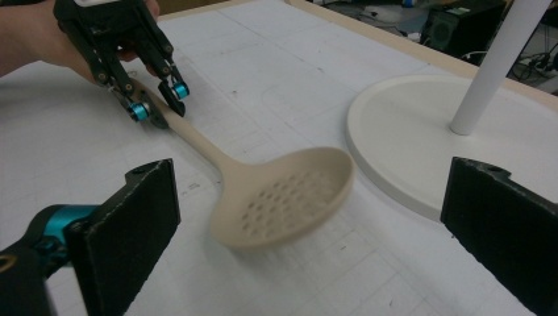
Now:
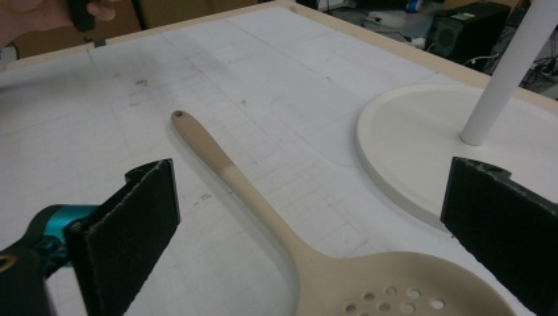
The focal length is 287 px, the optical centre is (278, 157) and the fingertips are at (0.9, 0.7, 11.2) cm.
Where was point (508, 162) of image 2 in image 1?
[498, 153]
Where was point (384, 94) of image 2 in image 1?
[376, 84]
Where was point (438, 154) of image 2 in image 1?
[428, 144]
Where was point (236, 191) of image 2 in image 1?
[224, 181]
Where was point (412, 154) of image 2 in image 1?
[402, 144]
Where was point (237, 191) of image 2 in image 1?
[227, 181]
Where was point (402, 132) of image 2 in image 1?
[392, 122]
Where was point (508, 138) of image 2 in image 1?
[497, 129]
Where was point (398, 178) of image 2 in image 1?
[387, 167]
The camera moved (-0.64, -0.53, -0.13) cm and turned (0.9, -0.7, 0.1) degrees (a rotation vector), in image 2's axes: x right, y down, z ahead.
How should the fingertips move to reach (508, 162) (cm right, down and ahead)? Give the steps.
Same point in image 1: (498, 153)
Lens distortion: small
Without the rotation = (498, 153) rotated by (-0.9, 0.7, -0.1) degrees = (504, 157)
Parallax in y = 157 - 162 = -5 px, too small to triangulate
Estimated depth ≈ 23.7 cm
Right of the camera ≈ 19.2 cm
Down from the camera ≈ 0.4 cm
From the fingertips = (right, down, depth) - fingertips = (19.2, 0.4, 23.7) - (0.9, 0.7, 11.2) = (18.3, -0.3, 12.5) cm
Would closing now pinch that exact spot? no
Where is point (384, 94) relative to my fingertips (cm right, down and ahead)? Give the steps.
Same point in image 1: (376, 84)
Lens distortion: small
Without the rotation = (376, 84) rotated by (-0.9, 0.7, -0.1) degrees = (379, 88)
Parallax in y = 88 - 94 = -6 px, too small to triangulate
Estimated depth ≈ 32.4 cm
Right of the camera ≈ 12.1 cm
Down from the camera ≈ -7.2 cm
From the fingertips = (right, down, depth) - fingertips = (12.1, -7.2, 32.4) - (0.9, 0.7, 11.2) = (11.2, -7.9, 21.2) cm
Would closing now pinch that exact spot? no
